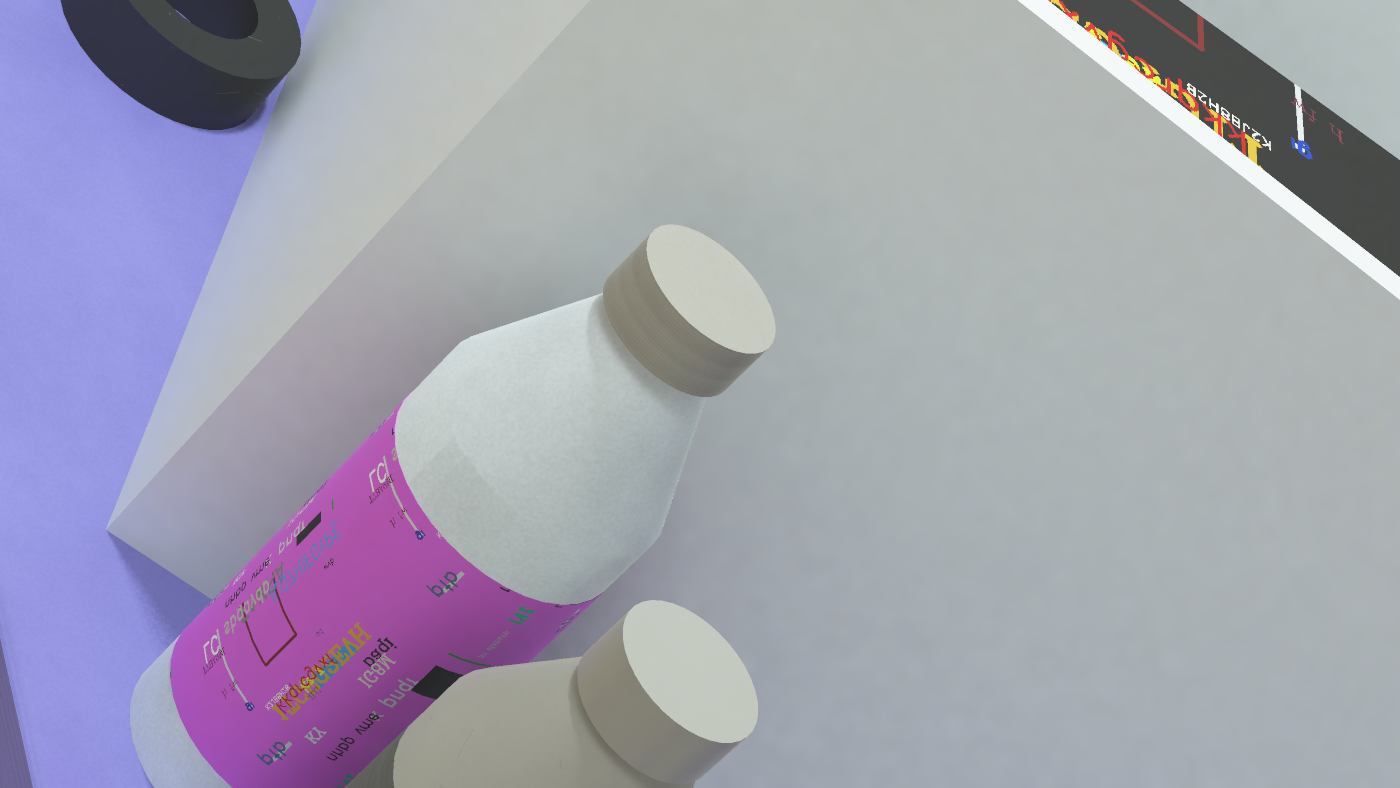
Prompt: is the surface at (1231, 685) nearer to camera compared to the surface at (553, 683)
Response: No

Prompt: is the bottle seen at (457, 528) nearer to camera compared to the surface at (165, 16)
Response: Yes

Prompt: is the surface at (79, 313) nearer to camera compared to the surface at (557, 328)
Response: No

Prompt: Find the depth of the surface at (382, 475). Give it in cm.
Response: 65.7 centimetres

